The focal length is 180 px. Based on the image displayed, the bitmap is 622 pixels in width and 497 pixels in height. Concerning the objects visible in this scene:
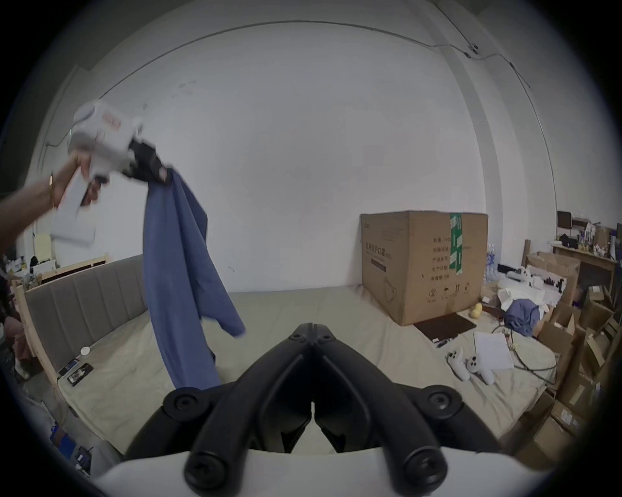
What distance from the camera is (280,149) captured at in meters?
1.122

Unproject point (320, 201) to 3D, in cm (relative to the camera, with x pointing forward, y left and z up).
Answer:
(119.1, -6.4, 31.7)

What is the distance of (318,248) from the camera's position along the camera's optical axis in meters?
1.239

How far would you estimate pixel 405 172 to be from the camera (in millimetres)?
1171

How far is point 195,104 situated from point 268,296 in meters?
1.644

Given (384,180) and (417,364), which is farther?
(384,180)

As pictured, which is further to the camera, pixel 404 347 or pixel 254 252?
pixel 254 252

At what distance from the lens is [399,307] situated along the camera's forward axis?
71.4 centimetres

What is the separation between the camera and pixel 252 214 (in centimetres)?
118.2

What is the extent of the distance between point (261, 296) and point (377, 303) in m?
0.709

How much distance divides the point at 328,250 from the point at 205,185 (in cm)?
99.1

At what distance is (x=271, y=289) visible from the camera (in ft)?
4.150

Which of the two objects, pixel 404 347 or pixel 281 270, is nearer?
pixel 404 347

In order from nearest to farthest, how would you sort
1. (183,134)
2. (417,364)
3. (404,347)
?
(417,364) < (404,347) < (183,134)

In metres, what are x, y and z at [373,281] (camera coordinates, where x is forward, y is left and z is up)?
(1.040, -0.373, -0.195)

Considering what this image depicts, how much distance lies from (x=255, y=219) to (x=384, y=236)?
2.655 feet

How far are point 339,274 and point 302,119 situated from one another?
1.134 meters

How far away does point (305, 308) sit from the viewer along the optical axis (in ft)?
3.109

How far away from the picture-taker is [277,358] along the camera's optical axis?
0.075 m

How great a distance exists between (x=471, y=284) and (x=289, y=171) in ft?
4.131

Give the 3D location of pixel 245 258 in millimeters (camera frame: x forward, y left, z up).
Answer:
(1221, 449, -62)

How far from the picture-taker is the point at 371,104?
3.541ft

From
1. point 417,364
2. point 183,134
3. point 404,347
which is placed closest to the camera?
point 417,364
